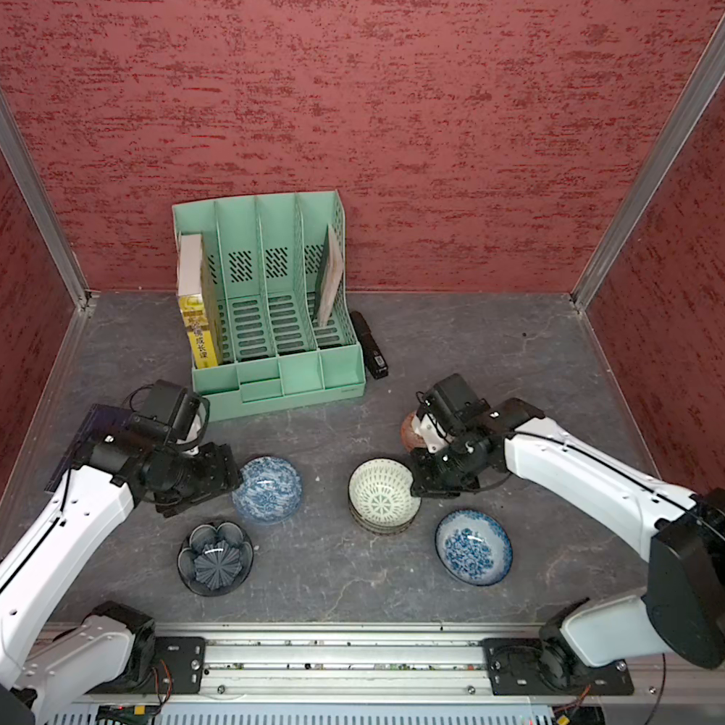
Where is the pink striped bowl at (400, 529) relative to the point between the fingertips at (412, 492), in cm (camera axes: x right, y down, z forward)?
-2.5, 4.8, -3.0
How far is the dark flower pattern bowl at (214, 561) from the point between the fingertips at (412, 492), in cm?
33.7
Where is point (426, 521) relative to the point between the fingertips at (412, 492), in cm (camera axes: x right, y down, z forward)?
3.2, 6.2, 4.4
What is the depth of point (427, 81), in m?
0.883
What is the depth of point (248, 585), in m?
0.824
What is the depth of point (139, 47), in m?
0.844
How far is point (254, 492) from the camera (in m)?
0.911
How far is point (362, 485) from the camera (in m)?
0.872
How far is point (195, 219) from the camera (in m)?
1.040
